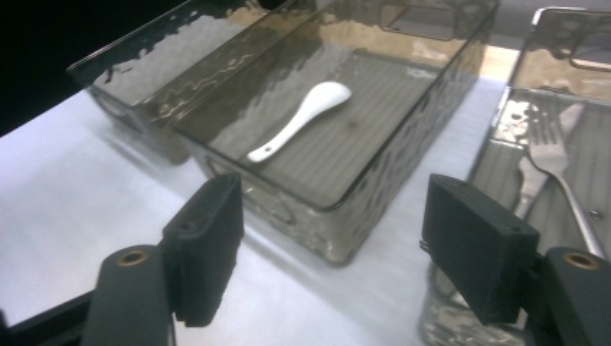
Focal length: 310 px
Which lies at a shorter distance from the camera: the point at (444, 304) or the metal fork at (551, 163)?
the point at (444, 304)
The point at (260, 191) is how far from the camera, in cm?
20.3 cm
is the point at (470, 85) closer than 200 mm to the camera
no
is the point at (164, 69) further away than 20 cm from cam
yes
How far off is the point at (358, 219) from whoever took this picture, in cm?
19.6 cm
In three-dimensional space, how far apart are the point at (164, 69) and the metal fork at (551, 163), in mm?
433 mm
